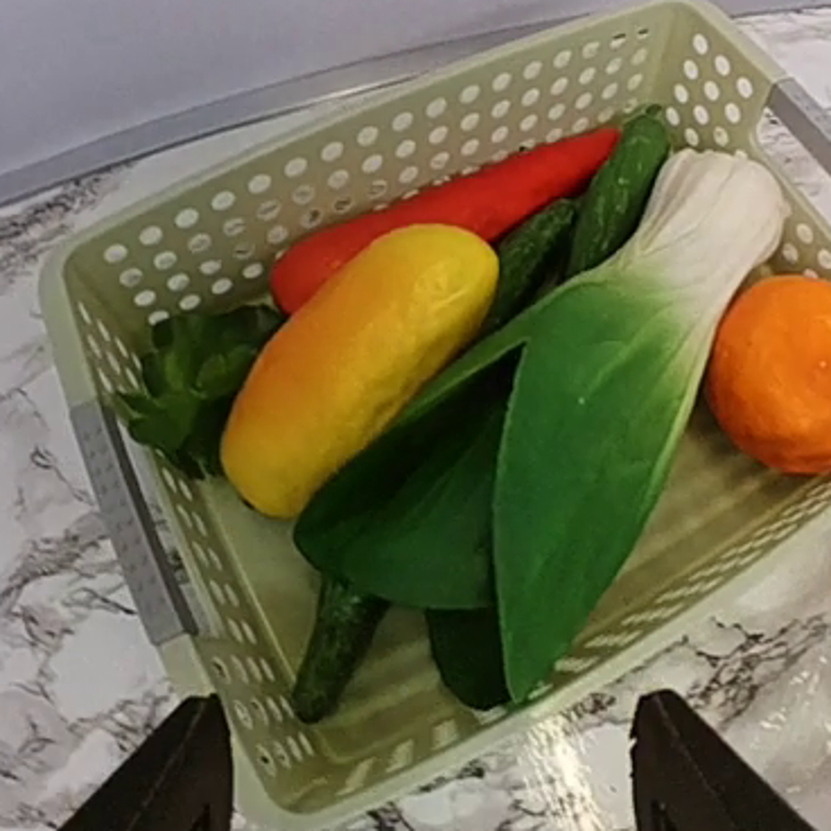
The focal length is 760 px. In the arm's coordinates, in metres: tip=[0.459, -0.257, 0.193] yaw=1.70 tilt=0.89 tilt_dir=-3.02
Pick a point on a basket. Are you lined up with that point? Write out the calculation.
Basket: pixel (321, 177)
Going straight down, the gripper lands at: (432, 714)
Offset right in the picture ≈ -0.040 m
Offset up in the picture ≈ 0.192 m
Picture right, in the arm's axes = (cos(yaw), sin(yaw)) = (cos(1.70), sin(1.70)) = (-0.129, 0.992)
Picture up, in the arm's axes = (-sin(yaw), cos(yaw)) = (-0.992, -0.129)
Move = offset right · picture right + offset up · picture up = -0.040 · (-0.129, 0.992) + 0.192 · (-0.992, -0.129) = (-0.185, -0.064) m
New position = tip + move = (0.459, -0.257) + (-0.185, -0.064) = (0.274, -0.321) m
Distance to move = √((-0.185)² + (-0.064)²) = 0.196 m
Lined up (within 0.02 m)? 0.196 ≥ 0.02, so no
